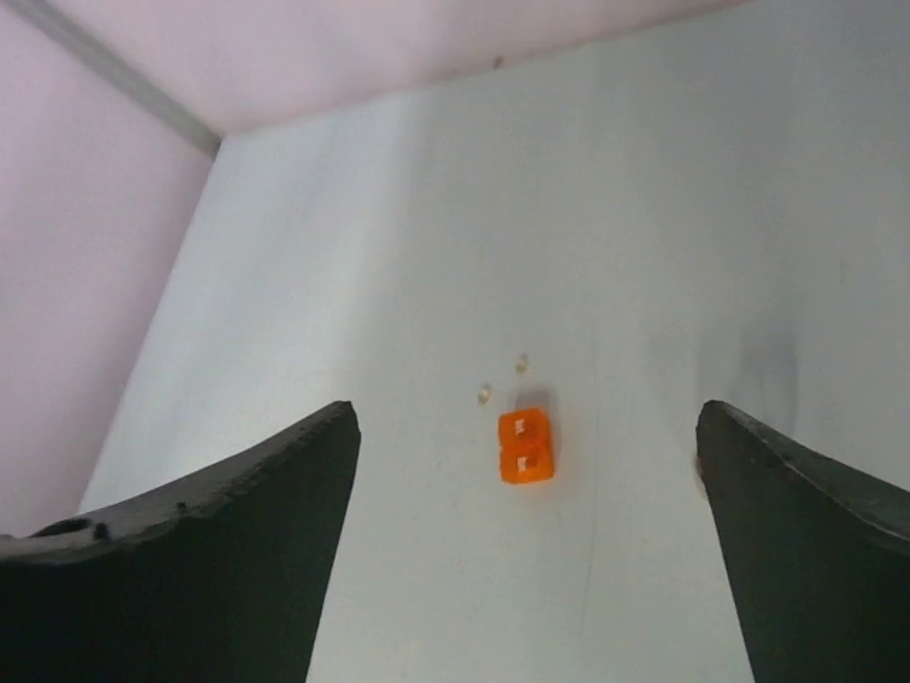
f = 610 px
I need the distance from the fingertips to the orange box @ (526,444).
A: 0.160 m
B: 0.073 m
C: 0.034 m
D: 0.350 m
D
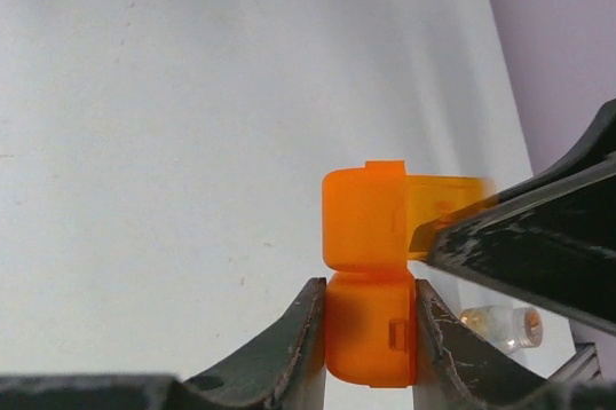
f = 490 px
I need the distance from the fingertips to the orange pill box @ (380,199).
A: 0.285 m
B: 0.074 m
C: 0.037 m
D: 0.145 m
C
